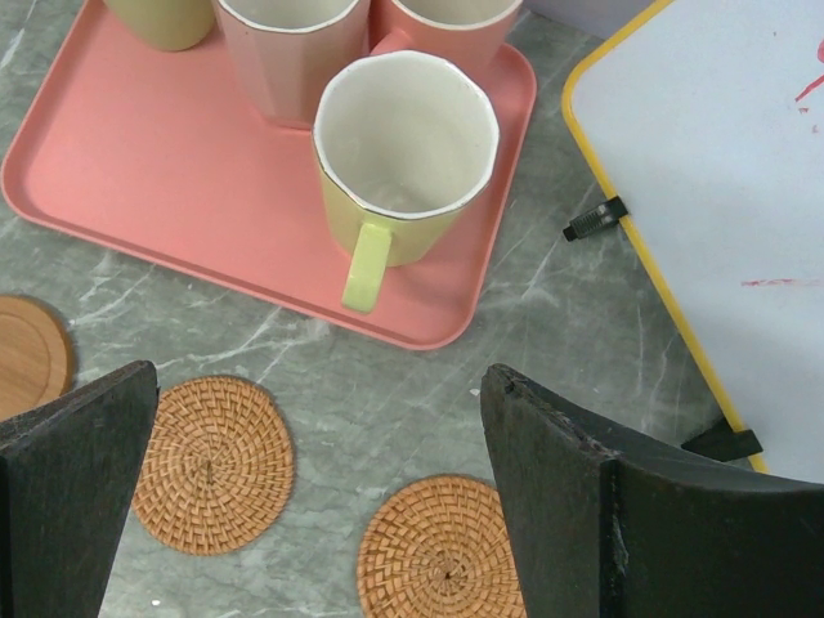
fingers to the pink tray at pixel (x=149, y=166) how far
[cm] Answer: Approx. 26.5 cm
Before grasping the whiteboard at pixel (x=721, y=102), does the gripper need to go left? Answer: No
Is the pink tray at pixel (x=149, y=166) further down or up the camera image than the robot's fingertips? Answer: Up
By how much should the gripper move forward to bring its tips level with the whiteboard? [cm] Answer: Approx. 18.5 cm
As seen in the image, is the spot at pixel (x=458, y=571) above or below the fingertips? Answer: Below
